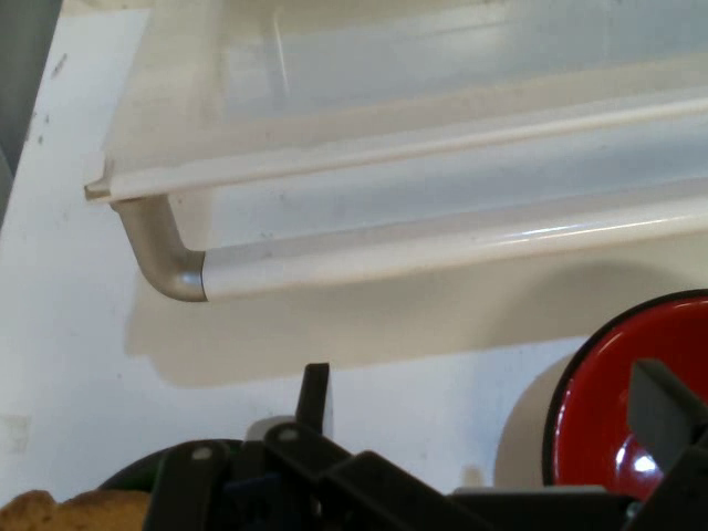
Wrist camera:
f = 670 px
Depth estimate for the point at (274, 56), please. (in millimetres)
Approximately 429 mm
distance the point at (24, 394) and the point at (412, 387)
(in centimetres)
Approximately 20.8 cm
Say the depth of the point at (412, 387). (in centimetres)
Approximately 34.2 cm
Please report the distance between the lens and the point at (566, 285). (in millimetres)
Approximately 355 mm
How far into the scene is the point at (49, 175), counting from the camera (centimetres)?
Approximately 41.5 cm
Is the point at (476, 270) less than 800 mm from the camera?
Yes
